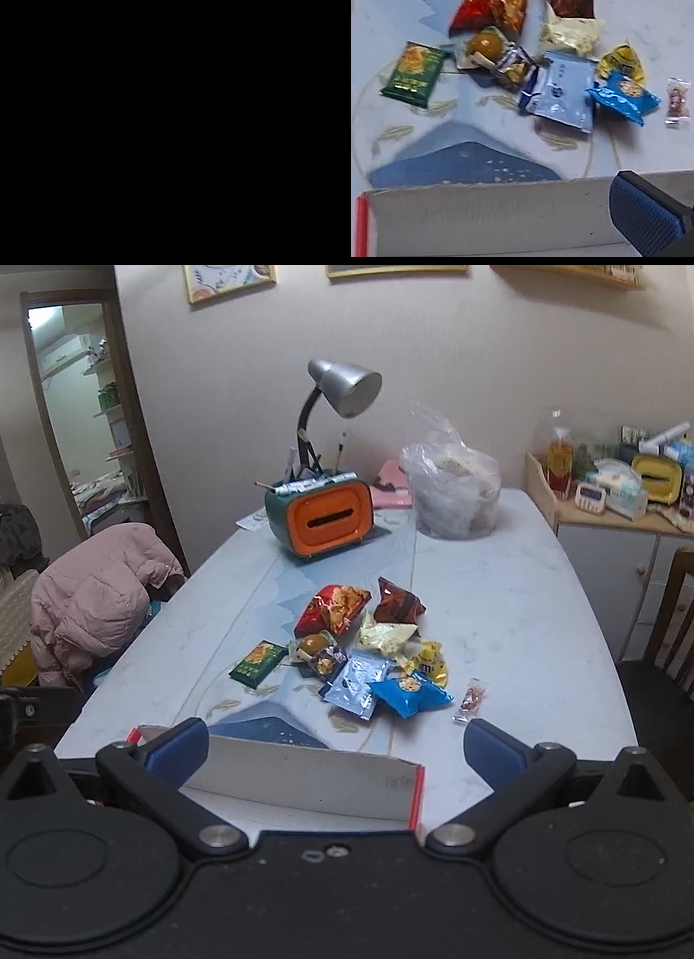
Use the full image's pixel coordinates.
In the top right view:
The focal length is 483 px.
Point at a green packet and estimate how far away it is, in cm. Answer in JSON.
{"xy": [415, 75], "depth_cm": 52.3}
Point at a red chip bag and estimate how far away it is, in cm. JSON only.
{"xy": [491, 1], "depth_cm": 55.5}
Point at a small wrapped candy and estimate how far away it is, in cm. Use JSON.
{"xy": [678, 102], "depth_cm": 51.6}
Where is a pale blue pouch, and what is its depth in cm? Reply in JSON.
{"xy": [559, 94], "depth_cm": 48.5}
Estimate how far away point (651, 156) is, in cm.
47.0
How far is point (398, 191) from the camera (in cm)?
31.4
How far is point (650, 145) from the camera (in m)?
0.480
